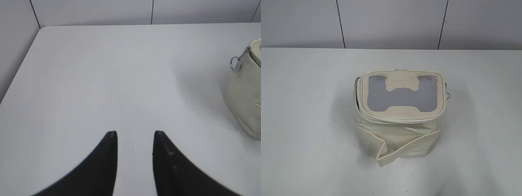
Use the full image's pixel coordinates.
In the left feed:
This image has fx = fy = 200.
Q1. How much left-right adjustment before the fingers are lined up with the bag at (246,94) in centimetres? Number only. Use signs: + is right.
A1. 20.7

Q2. If we only count the gripper's forward direction, how far is the bag at (246,94) from the fingertips in centimetres? Number only.
A2. 24.3

